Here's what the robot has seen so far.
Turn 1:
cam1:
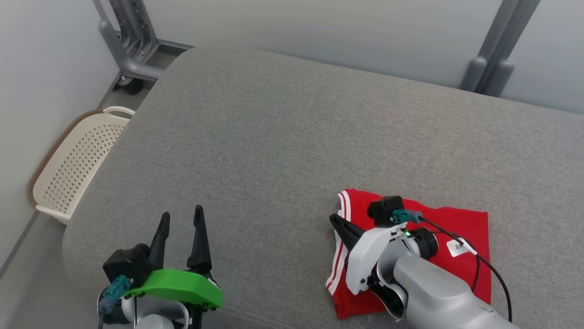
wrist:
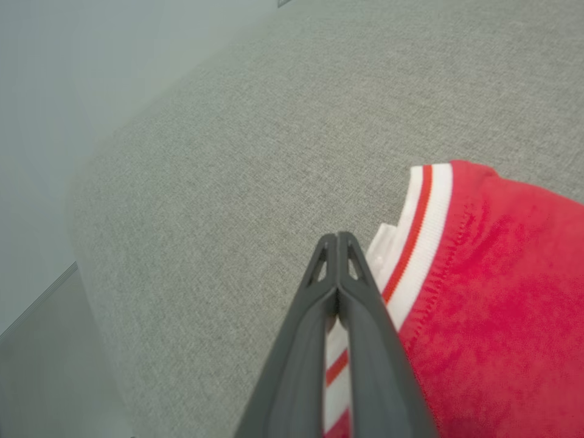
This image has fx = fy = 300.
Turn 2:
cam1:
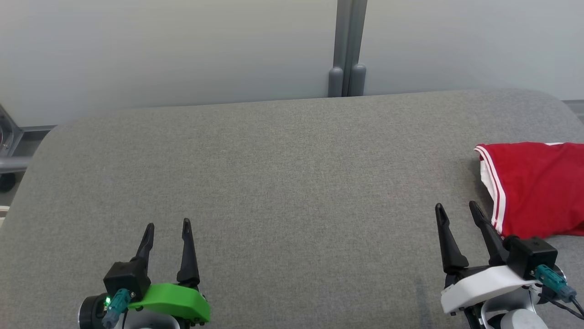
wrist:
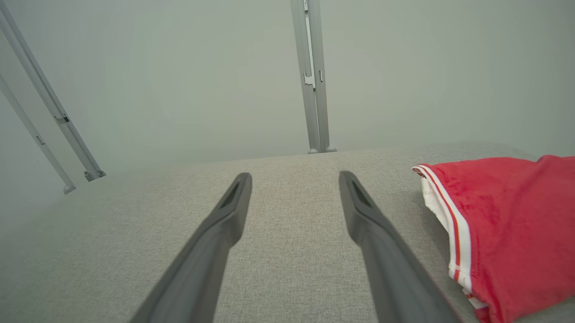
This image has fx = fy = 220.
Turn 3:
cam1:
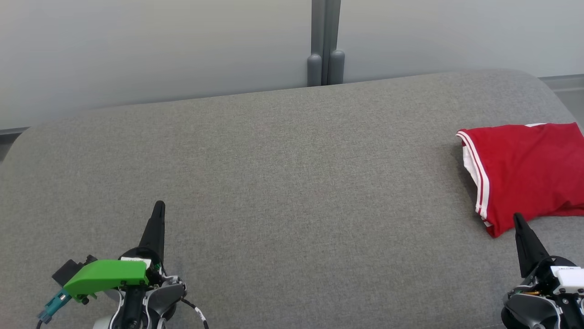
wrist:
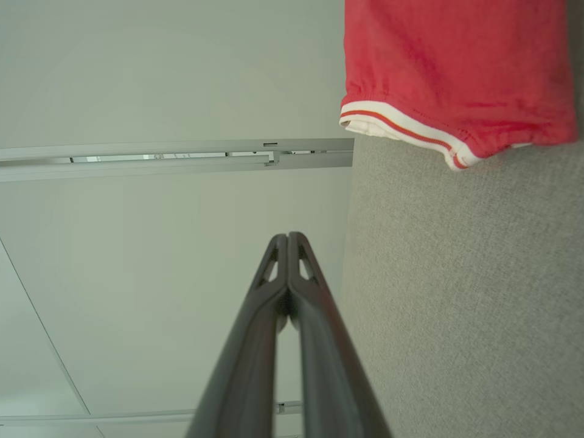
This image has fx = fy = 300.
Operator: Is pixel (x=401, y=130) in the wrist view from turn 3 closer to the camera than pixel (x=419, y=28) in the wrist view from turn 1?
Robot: Yes.
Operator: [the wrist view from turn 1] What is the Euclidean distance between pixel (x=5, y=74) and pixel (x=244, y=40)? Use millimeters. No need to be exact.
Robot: 472 mm.
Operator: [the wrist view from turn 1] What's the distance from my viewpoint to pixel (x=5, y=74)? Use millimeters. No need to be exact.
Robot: 544 mm.
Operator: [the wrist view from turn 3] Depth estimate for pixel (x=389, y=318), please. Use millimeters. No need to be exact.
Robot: 315 mm.
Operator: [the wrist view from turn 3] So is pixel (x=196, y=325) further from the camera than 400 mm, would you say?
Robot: Yes.
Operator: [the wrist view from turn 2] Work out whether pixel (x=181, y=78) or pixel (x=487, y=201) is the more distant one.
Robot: Pixel (x=181, y=78).
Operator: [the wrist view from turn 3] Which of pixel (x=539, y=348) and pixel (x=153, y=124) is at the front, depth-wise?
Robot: Pixel (x=539, y=348).
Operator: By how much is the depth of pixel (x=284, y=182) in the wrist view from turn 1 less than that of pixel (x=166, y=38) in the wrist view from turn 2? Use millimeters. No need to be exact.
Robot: 491 mm.
